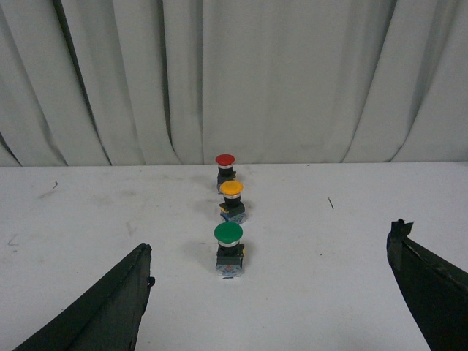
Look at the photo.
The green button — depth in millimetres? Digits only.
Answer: 385
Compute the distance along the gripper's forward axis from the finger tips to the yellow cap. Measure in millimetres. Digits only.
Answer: 335
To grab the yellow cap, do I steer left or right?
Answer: left
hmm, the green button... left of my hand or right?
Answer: left
